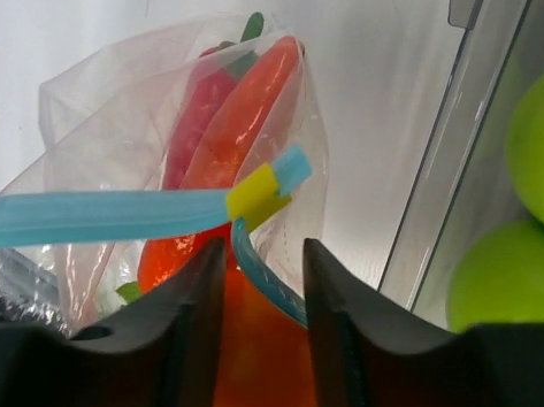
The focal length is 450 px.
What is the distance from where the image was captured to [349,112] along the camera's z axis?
0.955 ft

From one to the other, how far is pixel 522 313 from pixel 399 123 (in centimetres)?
13.2

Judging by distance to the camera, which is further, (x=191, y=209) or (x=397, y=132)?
(x=397, y=132)

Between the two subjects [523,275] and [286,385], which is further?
[523,275]

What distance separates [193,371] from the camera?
0.266ft

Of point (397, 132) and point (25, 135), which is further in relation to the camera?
point (25, 135)

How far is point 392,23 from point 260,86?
0.15m

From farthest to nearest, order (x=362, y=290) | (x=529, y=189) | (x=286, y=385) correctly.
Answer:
(x=529, y=189), (x=286, y=385), (x=362, y=290)

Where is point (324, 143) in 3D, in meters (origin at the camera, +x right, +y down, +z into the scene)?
(0.036, -0.041, 0.304)

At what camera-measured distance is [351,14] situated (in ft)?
0.92

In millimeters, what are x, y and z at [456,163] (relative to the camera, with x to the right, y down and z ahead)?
(73, -16, 179)

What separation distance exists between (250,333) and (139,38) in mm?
339

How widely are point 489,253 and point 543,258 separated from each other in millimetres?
21

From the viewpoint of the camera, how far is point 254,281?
0.436ft

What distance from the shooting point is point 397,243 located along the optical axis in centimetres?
19.6

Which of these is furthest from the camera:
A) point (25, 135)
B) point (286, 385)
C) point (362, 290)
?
point (25, 135)

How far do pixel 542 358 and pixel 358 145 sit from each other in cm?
26.6

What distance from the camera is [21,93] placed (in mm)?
548

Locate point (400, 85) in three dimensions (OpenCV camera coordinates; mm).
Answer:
(77, -71, 269)

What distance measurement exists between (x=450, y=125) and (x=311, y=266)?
0.307ft

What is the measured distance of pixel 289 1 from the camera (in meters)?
0.30

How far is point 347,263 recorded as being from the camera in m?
0.31

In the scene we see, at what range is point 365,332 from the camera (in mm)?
74
